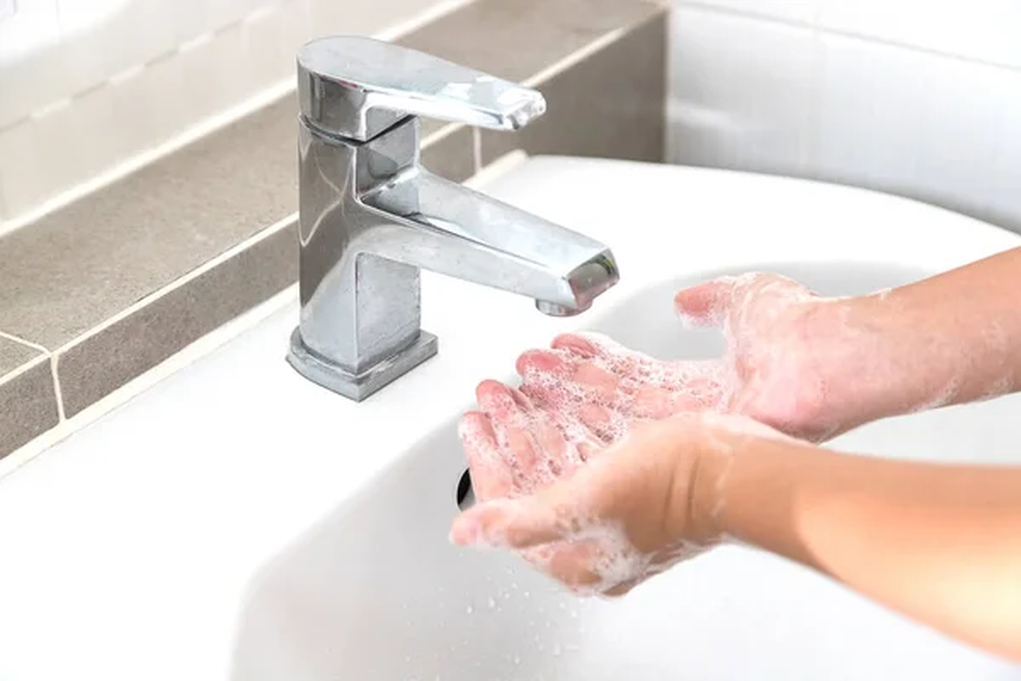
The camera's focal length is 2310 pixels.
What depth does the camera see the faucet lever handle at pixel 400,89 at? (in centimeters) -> Around 93.7 cm
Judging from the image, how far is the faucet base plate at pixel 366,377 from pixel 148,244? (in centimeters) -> Around 13.0 cm
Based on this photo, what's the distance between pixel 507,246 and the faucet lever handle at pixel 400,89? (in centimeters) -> Around 7.8 cm
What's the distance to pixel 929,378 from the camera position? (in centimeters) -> Around 98.2 cm
